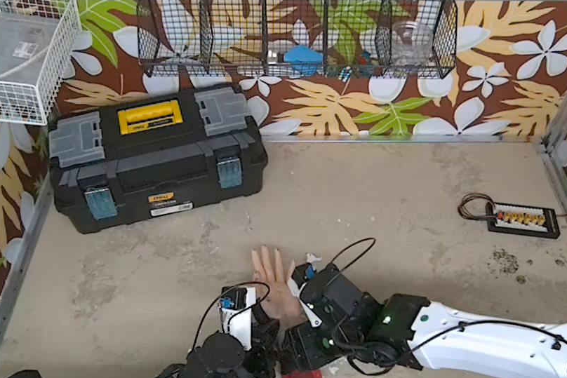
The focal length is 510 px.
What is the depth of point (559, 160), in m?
1.25
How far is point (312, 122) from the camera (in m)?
1.24
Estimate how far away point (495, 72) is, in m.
1.13
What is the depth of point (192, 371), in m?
0.65
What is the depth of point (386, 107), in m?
1.20
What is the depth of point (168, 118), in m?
1.02
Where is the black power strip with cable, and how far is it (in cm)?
(523, 220), 107.0 cm
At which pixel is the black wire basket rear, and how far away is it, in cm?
(219, 20), 99.5 cm
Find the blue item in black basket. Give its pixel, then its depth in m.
(305, 61), 0.958 m
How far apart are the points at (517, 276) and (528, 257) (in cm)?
5.4
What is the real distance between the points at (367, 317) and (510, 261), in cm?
50.6
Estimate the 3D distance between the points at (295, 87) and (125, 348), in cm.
65.1
